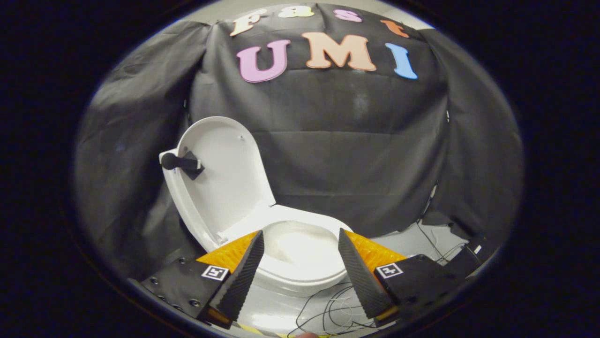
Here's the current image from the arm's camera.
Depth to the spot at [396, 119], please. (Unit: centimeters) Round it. 64 cm
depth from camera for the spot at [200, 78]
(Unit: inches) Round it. 22 in
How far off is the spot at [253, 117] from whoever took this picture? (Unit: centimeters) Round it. 69 cm
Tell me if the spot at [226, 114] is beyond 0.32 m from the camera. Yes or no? Yes
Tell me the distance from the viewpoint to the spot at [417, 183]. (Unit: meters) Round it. 0.74 m
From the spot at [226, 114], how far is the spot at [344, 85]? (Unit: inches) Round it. 24 in
